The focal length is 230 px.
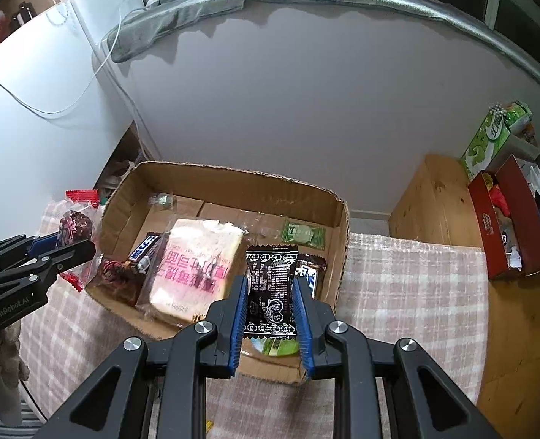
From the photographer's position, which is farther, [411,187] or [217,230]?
[411,187]

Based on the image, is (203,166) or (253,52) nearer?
(203,166)

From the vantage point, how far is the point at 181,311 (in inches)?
7.56

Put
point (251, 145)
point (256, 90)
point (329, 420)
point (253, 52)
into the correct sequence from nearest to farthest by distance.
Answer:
1. point (329, 420)
2. point (253, 52)
3. point (256, 90)
4. point (251, 145)

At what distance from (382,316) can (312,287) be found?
3.46 inches

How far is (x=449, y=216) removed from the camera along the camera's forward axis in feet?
1.642

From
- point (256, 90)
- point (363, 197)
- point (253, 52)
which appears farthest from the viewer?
point (363, 197)

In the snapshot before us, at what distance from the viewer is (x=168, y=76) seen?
19.98 inches

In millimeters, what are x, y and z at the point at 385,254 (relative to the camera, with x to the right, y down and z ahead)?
(129, 39, 237)

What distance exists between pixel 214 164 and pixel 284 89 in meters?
0.409

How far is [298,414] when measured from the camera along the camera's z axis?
6.69 inches

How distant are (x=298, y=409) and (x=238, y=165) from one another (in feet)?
2.517

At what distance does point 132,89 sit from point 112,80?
0.078 metres

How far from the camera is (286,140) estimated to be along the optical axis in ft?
2.254

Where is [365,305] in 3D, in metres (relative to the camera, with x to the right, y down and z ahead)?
(0.099, 0.088, 0.215)

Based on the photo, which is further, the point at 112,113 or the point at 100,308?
the point at 112,113

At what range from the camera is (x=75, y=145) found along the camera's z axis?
437mm

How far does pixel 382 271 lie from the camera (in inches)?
9.02

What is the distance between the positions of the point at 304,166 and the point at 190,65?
489 mm

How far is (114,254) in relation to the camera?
244mm

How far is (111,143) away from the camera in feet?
1.896

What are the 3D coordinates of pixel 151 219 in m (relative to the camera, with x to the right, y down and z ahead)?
(-0.159, -0.001, 0.286)

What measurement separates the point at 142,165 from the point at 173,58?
16.05 inches
